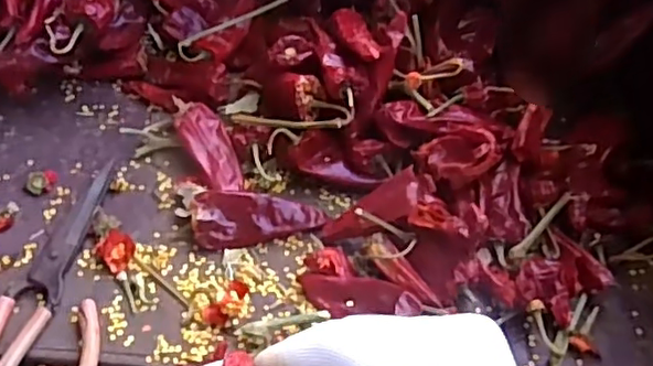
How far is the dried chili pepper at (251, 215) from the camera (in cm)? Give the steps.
Endpoints: (191, 219), (327, 219)
Actual size: about 9.1 cm
Size in the image = 327 - 191 = 136 px
Focal length: about 660 px
Distance = focal length * actual size / size in the image = 660 * 9.1 / 136 = 44.2 cm
